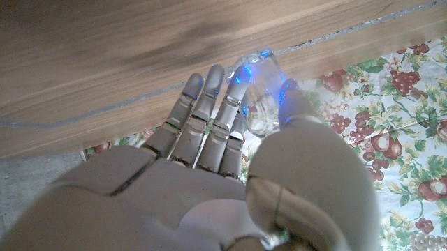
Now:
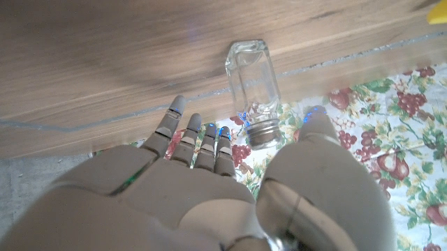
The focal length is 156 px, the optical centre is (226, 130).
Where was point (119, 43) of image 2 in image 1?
[75, 19]
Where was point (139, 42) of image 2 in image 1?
[98, 18]
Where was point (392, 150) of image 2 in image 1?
[386, 131]
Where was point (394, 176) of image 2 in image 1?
[387, 155]
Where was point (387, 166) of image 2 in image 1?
[380, 147]
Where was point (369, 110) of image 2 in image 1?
[362, 91]
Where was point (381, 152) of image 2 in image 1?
[375, 133]
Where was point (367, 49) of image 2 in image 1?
[357, 23]
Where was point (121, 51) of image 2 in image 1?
[80, 29]
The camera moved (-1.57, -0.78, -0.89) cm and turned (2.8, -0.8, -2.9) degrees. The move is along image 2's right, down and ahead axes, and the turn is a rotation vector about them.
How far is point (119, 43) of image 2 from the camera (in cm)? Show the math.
In image 1: (75, 19)
Lens distortion: small, but non-square pixels can throw off triangulation
Depth by eye ≈ 12.0 cm
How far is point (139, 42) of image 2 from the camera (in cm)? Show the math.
In image 1: (98, 18)
Lens distortion: small, but non-square pixels can throw off triangulation
Depth by eye ≈ 12.4 cm
